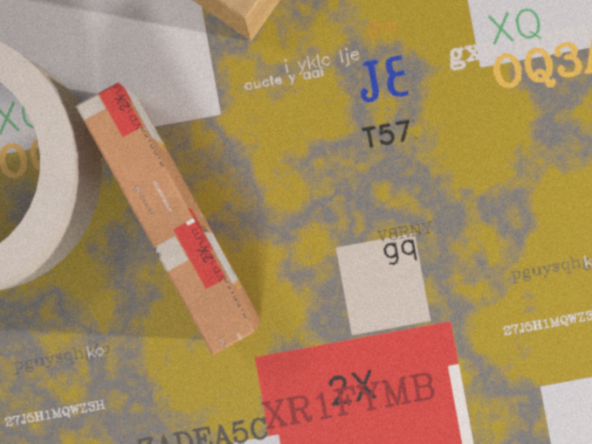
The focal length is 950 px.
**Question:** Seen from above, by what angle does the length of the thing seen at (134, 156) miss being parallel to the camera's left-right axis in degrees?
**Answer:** 61

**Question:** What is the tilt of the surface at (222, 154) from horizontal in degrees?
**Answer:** 0

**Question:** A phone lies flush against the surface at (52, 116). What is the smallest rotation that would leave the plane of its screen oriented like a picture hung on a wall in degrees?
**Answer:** 90

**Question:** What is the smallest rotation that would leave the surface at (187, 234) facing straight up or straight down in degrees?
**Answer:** 0

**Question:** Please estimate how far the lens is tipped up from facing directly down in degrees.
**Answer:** 1

